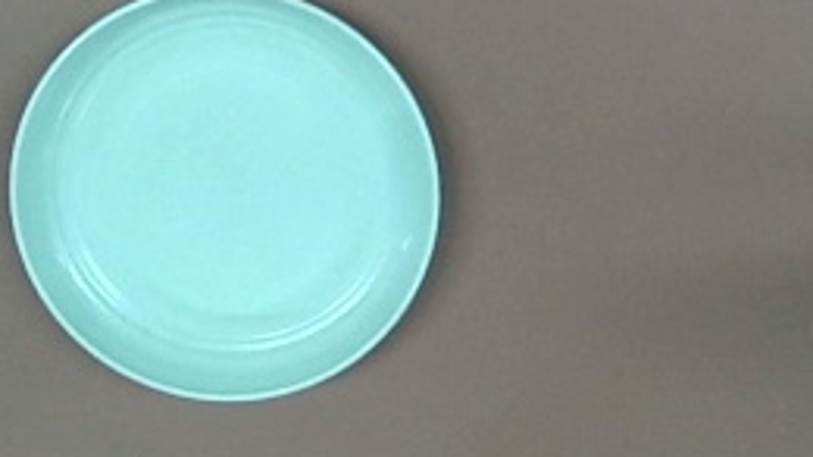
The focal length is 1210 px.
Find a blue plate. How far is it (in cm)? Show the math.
Location: (226, 170)
Edge pixels: (10, 192), (439, 192)
Apparent size = 439 - 10 = 429 px
Real size: about 20.0 cm
Distance = focal length * real size / apparent size = 1210 * 20.0 / 429 = 56.4 cm
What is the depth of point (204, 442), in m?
0.607
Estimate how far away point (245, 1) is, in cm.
55.5
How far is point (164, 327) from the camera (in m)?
0.587
